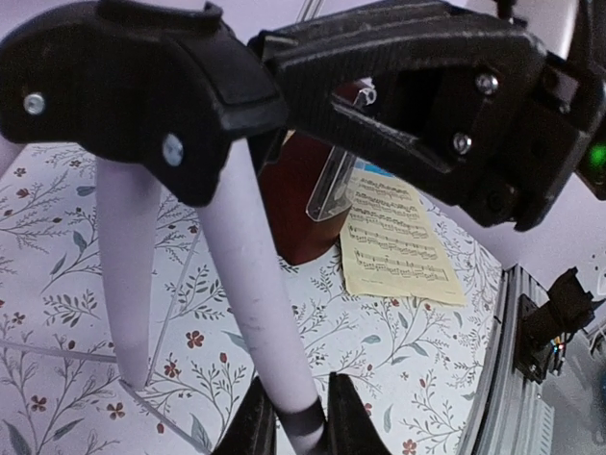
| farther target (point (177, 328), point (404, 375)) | point (404, 375) |
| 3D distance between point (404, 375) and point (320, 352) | 10.1 cm |
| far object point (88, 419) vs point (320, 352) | point (320, 352) |
